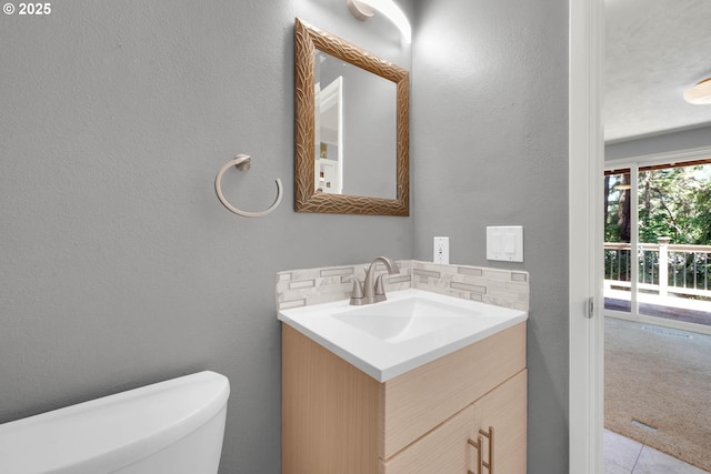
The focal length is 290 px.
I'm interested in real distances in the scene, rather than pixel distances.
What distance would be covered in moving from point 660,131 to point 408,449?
481 centimetres

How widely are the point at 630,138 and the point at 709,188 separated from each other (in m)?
1.21

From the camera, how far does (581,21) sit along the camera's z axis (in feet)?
2.81

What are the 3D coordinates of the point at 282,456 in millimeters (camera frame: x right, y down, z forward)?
(-242, 732, 954)

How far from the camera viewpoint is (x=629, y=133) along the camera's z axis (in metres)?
3.48

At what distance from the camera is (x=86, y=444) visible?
52 centimetres

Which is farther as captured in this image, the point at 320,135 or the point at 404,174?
the point at 404,174

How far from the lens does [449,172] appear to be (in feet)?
3.92

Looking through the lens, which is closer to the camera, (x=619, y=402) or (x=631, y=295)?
(x=619, y=402)

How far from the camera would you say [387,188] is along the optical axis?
1.26 meters

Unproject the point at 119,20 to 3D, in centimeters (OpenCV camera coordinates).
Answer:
(-60, -55, 72)

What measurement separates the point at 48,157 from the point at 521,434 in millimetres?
1506

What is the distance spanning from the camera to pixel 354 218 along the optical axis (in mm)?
1154

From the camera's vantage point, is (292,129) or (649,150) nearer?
(292,129)

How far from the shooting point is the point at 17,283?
0.62m

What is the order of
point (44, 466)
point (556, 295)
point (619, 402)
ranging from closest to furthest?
point (44, 466) < point (556, 295) < point (619, 402)

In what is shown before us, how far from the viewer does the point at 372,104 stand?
1.21m

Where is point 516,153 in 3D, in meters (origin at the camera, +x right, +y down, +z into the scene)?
(0.56, -0.29, 0.99)

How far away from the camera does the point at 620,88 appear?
245cm

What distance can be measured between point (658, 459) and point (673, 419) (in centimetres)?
49

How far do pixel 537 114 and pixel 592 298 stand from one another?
60cm

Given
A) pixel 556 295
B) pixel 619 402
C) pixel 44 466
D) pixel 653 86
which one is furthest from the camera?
pixel 653 86

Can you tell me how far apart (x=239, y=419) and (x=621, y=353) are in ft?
10.8
